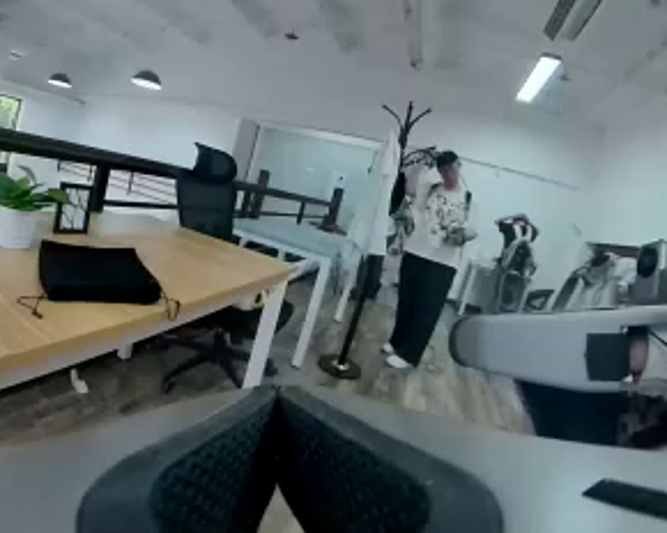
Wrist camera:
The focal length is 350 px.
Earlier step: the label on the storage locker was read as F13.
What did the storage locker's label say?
F13
Okay, the point at (x=284, y=67) versus the point at (x=100, y=194): which one's closer to the camera?
The point at (x=100, y=194).
Give me the range from the camera to the person seen at (x=428, y=251). I need it in m.
2.51 metres.
Which one is closer to the lens, the bag seen at (x=100, y=272) or the point at (x=60, y=21), in this image?
The bag seen at (x=100, y=272).
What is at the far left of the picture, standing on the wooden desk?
A green plant in a white pot
i need the depth for the point at (x=173, y=283)
I need it in m.
0.74 metres.
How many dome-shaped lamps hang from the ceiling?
Two
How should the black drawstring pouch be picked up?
Pinch the fabric and lift gently, keeping the cords from snagging
